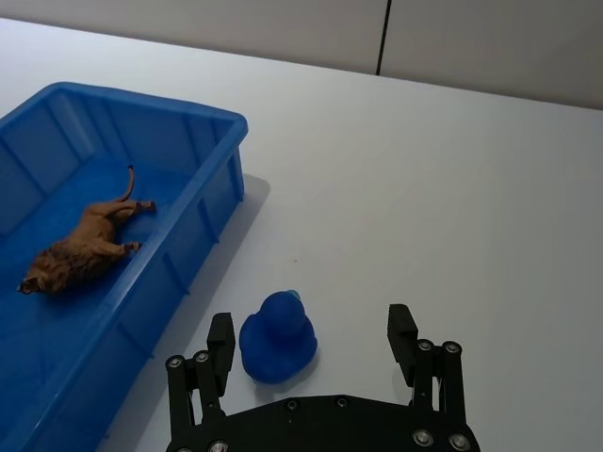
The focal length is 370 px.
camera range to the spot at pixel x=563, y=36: 368 mm
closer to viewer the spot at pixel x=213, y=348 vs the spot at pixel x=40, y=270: The spot at pixel x=213, y=348
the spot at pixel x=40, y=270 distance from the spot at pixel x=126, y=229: 67 mm
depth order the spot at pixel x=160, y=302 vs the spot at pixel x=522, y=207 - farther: The spot at pixel x=522, y=207
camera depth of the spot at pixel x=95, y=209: 277 mm
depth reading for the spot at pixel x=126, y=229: 292 mm
